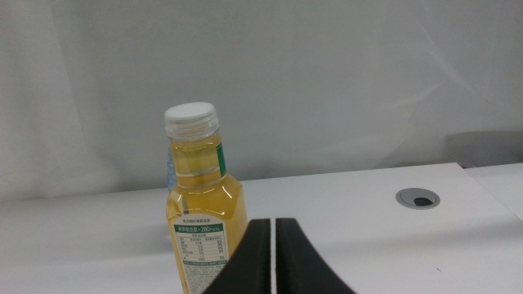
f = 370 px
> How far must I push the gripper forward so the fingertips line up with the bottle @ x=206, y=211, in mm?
148
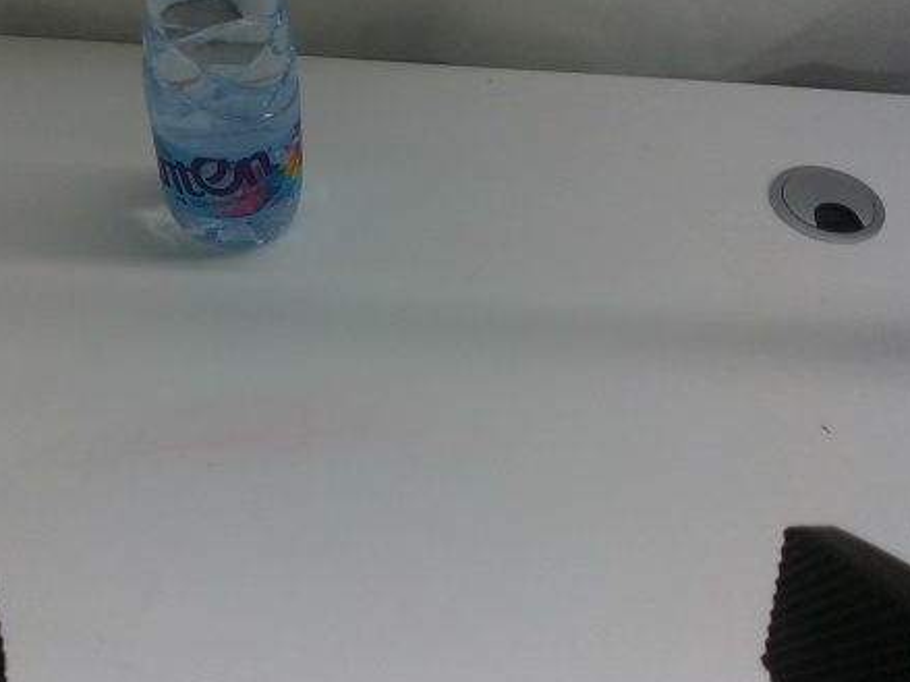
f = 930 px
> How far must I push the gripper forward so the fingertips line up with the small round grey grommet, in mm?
374
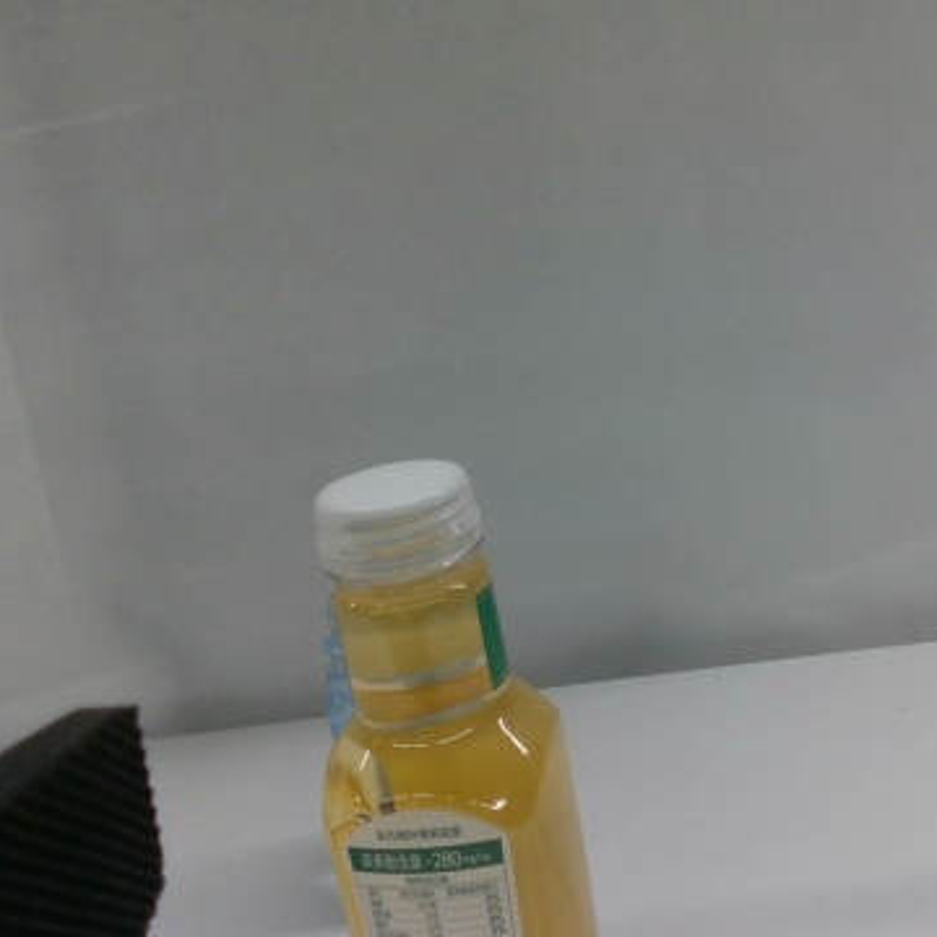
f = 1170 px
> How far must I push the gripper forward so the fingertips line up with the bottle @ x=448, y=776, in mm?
144
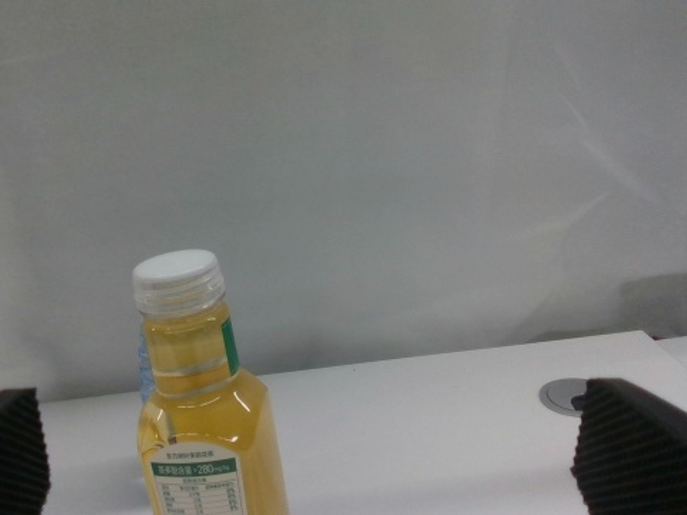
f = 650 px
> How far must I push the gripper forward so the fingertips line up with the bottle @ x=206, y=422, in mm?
145
